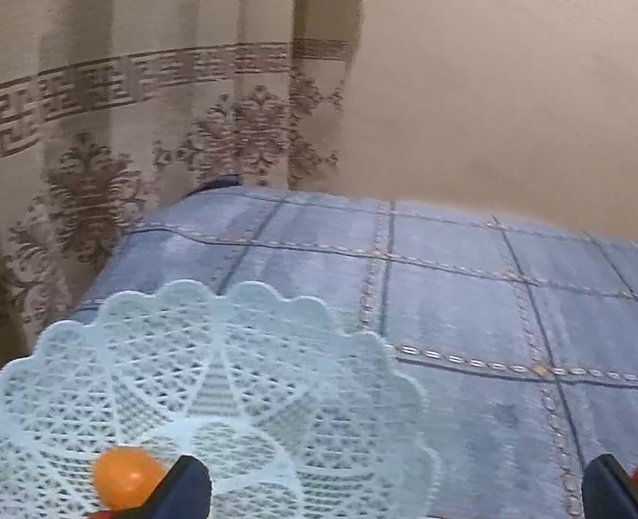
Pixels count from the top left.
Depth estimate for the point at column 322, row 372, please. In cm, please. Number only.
25.0
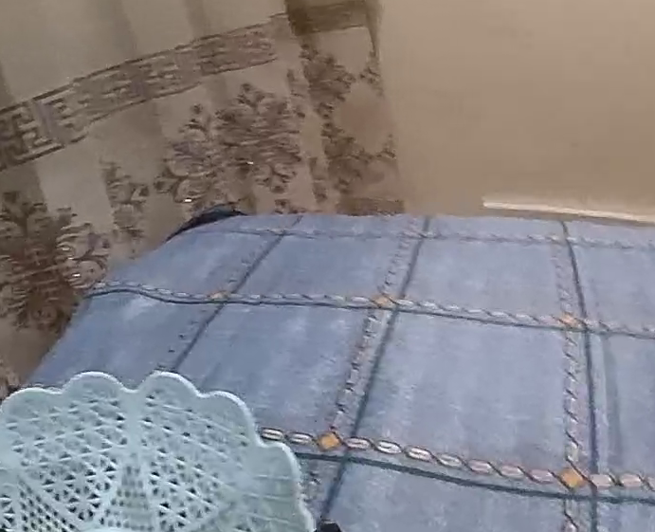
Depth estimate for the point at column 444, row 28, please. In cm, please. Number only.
103.0
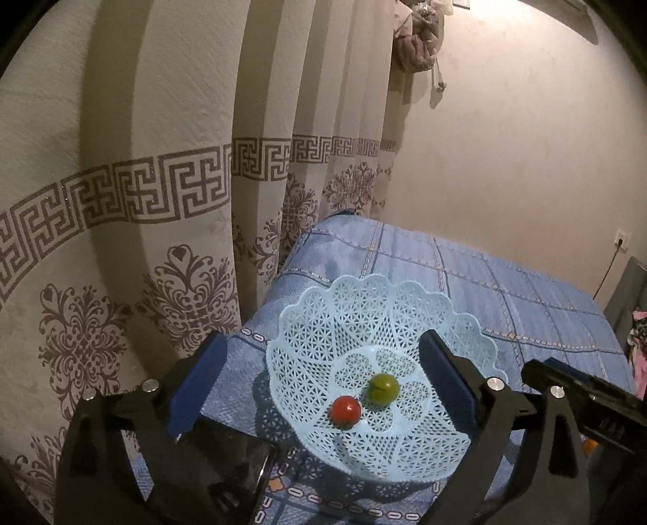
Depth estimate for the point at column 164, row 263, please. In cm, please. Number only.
17.0
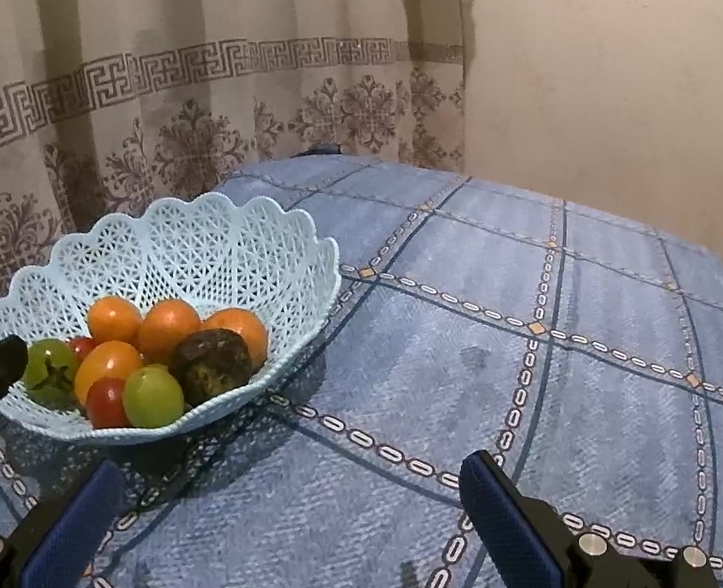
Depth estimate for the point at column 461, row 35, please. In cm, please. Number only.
94.4
